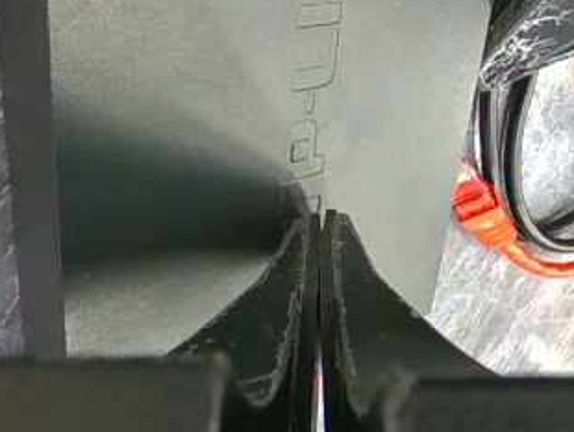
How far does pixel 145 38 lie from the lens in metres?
0.111

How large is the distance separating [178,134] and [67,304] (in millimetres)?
34

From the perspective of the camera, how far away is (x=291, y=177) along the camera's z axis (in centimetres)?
14.3

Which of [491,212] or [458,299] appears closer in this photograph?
[491,212]

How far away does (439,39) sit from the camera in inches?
5.91

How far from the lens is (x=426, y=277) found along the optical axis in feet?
0.619

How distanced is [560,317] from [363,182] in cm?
20.3

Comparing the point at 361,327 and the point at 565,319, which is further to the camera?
the point at 565,319

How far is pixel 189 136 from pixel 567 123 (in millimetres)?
172

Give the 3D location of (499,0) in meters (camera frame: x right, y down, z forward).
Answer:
(0.050, -0.050, 0.163)

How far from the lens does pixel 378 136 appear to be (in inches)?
6.02

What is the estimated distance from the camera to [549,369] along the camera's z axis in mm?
342

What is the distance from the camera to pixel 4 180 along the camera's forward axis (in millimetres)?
137

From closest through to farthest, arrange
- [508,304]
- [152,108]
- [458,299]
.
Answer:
[152,108]
[458,299]
[508,304]

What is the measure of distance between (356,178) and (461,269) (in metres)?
0.109

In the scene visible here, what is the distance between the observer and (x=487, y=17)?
15.6cm

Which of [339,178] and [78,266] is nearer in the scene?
[78,266]

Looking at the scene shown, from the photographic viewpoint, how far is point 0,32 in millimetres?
119

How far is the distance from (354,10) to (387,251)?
63mm

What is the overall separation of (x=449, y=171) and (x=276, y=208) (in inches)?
2.00

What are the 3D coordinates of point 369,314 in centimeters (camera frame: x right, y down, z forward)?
(1.1, 1.3, 9.6)

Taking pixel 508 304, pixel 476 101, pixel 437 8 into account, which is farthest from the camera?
pixel 508 304

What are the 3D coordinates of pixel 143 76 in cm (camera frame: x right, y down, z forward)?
(-2.2, -2.2, 11.4)
